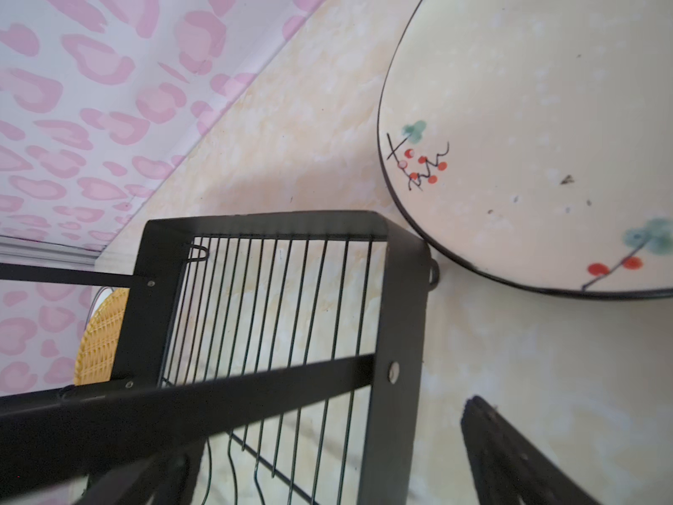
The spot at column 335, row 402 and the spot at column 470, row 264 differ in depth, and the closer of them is the spot at column 470, row 264.
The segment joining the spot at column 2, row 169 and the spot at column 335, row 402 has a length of 62.2 cm.
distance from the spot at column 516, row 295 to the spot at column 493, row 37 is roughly 13.4 cm
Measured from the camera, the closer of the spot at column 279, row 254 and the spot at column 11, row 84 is the spot at column 279, row 254.
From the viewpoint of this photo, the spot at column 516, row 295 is 14.2 cm away.
